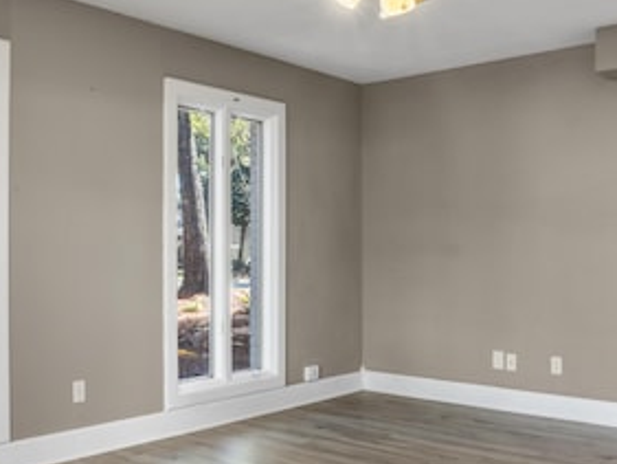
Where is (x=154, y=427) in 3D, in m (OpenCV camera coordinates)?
(-0.97, 1.23, 4.43)

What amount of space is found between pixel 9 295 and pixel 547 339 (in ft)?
11.9

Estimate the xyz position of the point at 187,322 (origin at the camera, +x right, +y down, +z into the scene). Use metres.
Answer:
(-0.84, 0.62, 4.88)

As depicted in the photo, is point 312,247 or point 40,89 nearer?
point 40,89

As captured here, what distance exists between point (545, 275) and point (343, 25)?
230 centimetres

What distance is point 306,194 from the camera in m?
5.70

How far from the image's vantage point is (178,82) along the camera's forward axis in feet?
15.4

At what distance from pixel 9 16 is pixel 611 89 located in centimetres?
385

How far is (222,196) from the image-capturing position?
5055mm

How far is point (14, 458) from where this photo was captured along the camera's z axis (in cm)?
373

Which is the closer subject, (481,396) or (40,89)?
(40,89)

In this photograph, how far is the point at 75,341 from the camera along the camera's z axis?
4051 millimetres

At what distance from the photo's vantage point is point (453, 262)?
5.68 meters

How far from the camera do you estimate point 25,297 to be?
12.6 feet

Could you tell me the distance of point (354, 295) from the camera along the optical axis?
6.11 meters

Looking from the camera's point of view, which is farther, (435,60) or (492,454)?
(435,60)

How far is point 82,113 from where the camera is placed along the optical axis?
4149 mm

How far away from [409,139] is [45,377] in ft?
11.3

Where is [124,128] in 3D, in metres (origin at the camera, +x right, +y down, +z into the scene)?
(-1.13, -0.63, 4.36)

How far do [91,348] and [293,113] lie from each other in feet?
8.05

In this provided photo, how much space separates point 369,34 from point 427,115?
123 centimetres
